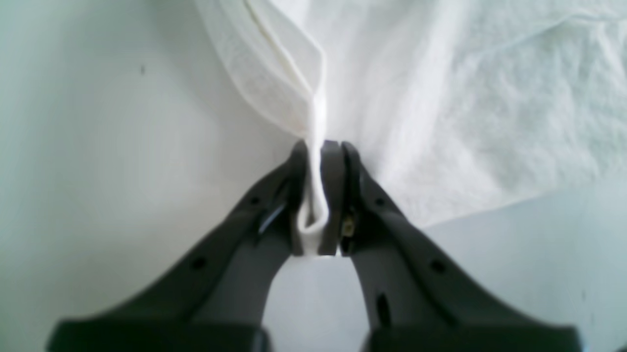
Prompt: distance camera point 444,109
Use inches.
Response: 5.1 in.

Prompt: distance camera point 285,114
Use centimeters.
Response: 12.1 cm.

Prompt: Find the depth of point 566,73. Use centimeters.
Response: 12.8 cm.

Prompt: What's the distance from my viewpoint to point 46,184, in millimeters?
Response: 135 mm.

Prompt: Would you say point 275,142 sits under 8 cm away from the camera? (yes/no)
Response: No.

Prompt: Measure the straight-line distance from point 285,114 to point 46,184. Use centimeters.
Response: 13.0 cm.

